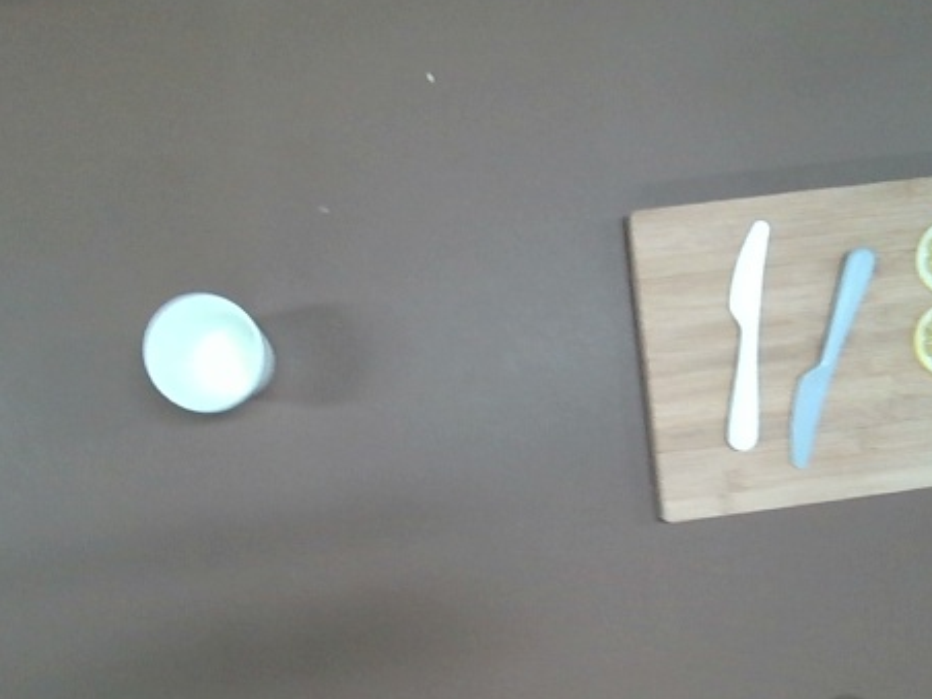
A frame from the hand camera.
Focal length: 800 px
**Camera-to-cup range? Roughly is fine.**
The z-distance from the camera to the cup is 550 millimeters.

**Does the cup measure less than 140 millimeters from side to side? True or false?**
True.

